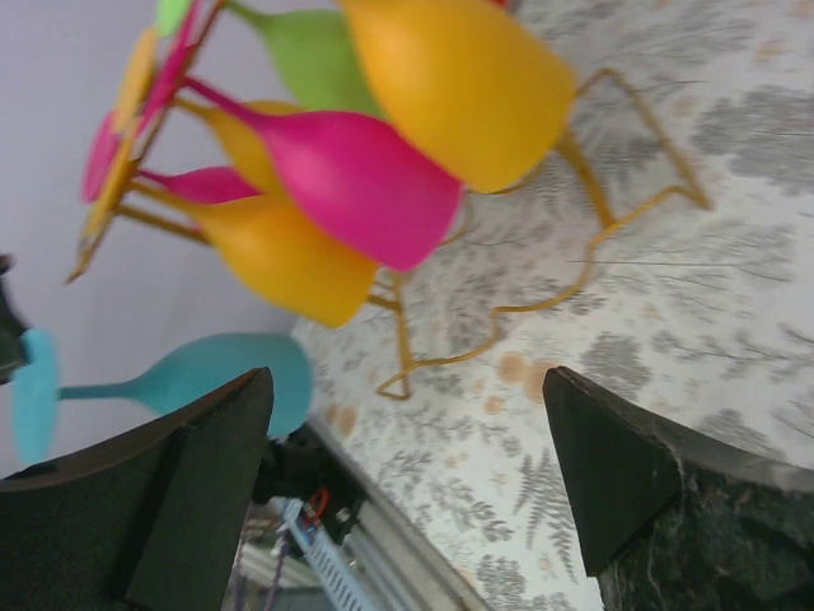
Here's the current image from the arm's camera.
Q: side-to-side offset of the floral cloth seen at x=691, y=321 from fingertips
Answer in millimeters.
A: About 196 mm to the right.
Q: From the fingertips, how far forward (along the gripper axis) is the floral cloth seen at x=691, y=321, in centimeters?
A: Around 13.6 cm to go.
